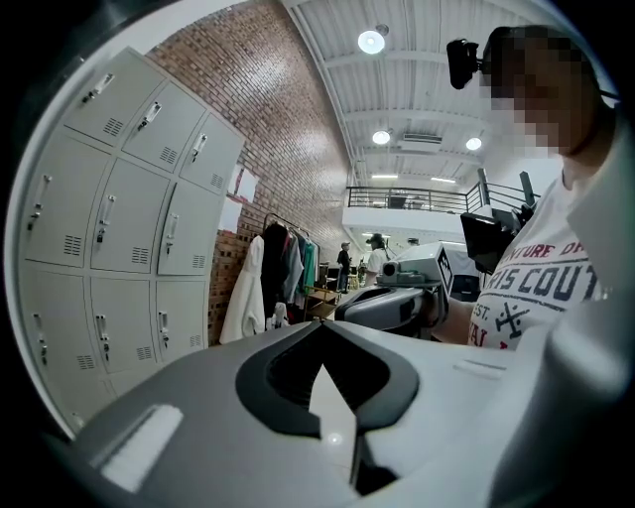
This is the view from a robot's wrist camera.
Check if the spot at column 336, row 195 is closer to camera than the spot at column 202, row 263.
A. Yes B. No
B.
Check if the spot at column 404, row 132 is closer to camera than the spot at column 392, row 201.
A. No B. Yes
B.
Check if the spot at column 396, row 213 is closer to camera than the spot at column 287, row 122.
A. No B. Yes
A.
